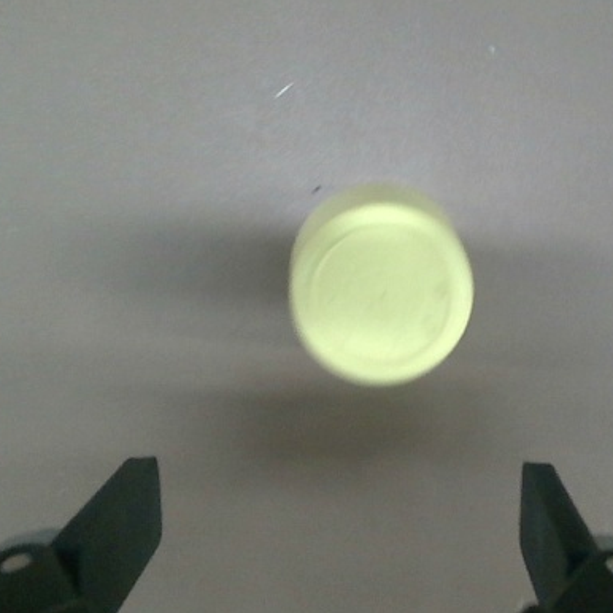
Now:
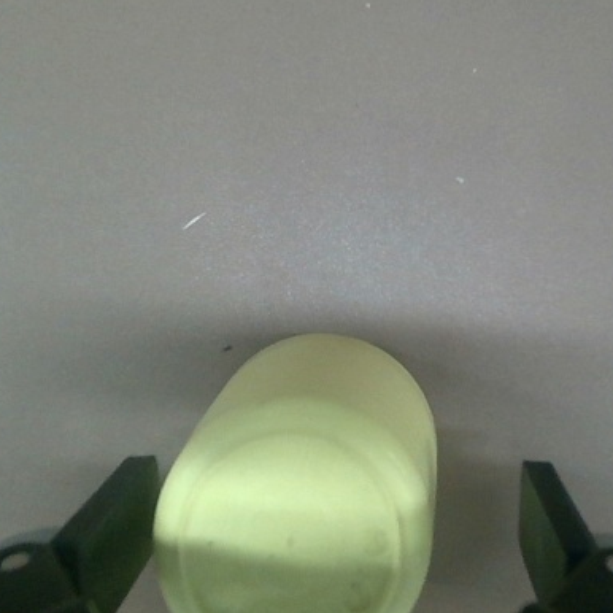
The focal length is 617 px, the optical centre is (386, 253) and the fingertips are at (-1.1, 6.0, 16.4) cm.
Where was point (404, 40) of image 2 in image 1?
out of view
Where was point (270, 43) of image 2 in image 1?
out of view
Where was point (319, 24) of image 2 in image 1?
out of view
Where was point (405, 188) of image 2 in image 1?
[449, 57]
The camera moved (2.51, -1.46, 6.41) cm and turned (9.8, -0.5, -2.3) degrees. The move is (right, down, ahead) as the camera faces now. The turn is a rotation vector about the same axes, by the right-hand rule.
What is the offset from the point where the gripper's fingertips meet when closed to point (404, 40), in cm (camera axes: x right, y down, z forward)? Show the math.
In image 1: out of view, so can't triangulate
Depth by eye ≈ 21.4 cm
Right of the camera = (x − centre x) × depth / focal length = (404 − 386) × 21.4 / 617 = 0.6 cm
Down from the camera = (y − centre y) × depth / focal length = (40 − 253) × 21.4 / 617 = -7.4 cm
Offset = (right, down, depth) − fingertips = (0.6, -7.4, 21.4) − (-1.1, 6.0, 16.4) = (1.7, -13.4, 5.0) cm
Between the fingers? no
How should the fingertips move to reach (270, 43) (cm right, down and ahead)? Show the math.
In image 1: out of view, so can't triangulate
Depth by eye ≈ 21.3 cm
Right of the camera = (x − centre x) × depth / focal length = (270 − 386) × 21.3 / 617 = -4.0 cm
Down from the camera = (y − centre y) × depth / focal length = (43 − 253) × 21.3 / 617 = -7.2 cm
Offset = (right, down, depth) − fingertips = (-4.0, -7.2, 21.3) − (-1.1, 6.0, 16.4) = (-2.9, -13.2, 4.9) cm
Between the fingers? no
